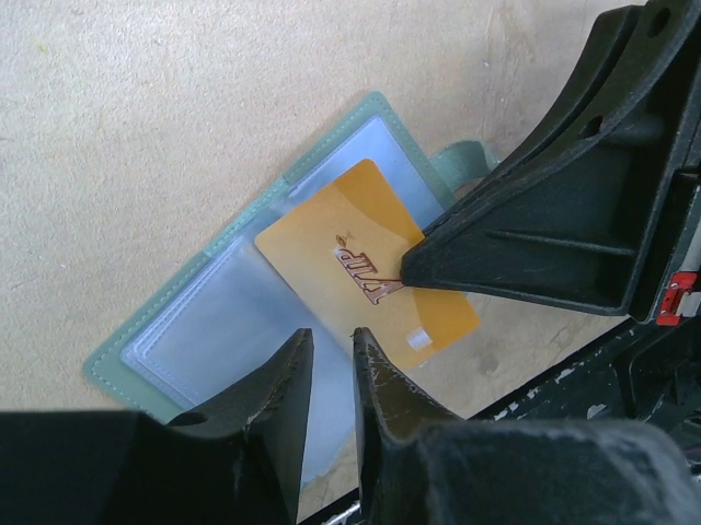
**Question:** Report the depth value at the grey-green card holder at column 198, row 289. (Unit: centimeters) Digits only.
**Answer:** 16

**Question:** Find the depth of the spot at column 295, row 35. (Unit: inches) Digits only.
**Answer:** 7

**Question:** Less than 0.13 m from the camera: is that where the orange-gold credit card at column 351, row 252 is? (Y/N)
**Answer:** N

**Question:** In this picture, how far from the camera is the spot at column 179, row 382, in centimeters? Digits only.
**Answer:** 16

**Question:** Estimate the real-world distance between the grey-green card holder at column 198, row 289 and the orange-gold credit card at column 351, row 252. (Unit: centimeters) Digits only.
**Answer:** 6

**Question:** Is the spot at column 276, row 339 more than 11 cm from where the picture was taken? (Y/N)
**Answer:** Y

